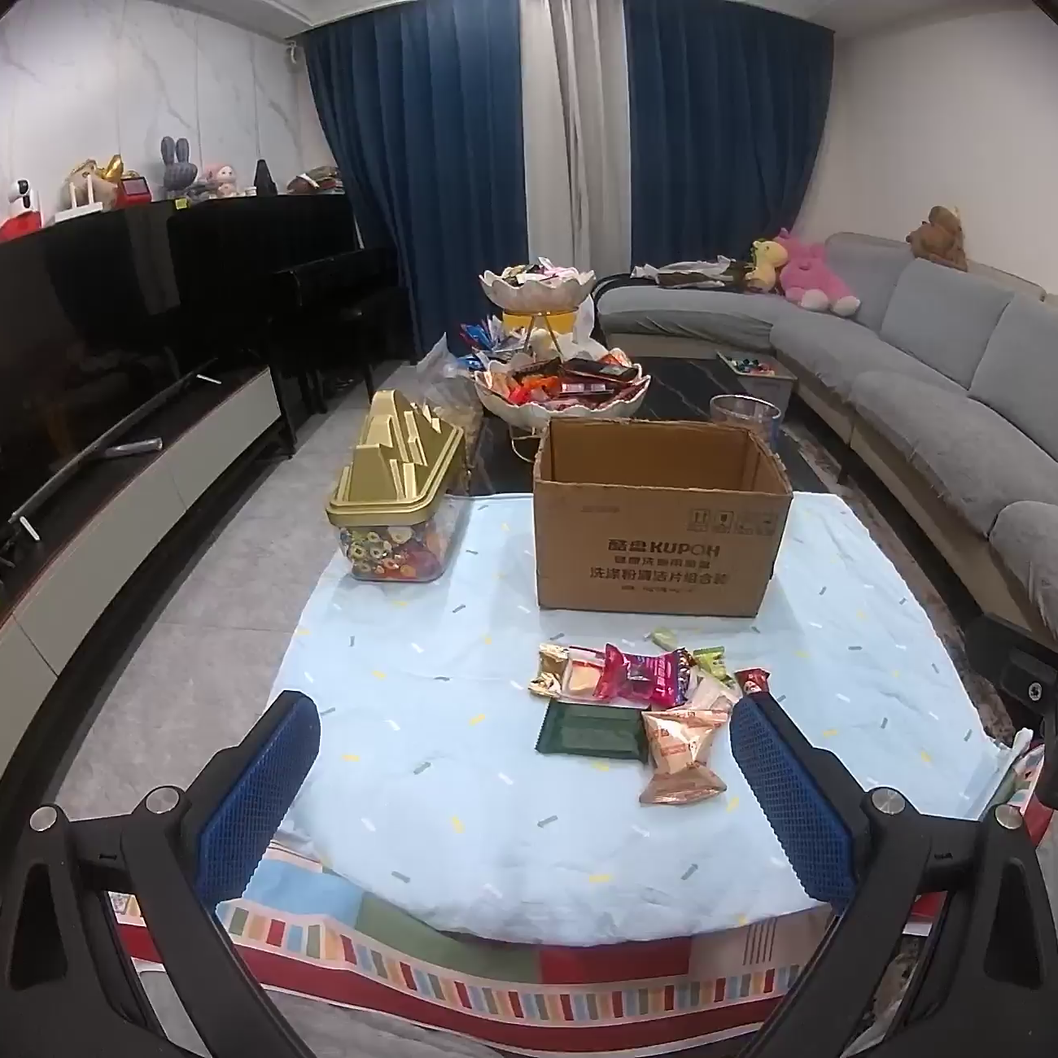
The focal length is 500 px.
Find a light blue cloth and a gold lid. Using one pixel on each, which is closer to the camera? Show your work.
Light blue cloth: pixel (429, 798), depth ≈ 35.3 cm
Gold lid: pixel (392, 483), depth ≈ 50.0 cm
Depths: 35.3 < 50.0
Closer to the camera: light blue cloth
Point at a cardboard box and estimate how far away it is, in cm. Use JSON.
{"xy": [650, 516], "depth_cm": 42.4}
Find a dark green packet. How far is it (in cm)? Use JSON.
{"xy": [573, 729], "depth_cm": 39.4}
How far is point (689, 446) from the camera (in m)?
0.53
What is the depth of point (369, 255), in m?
2.12
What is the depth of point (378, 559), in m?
0.54
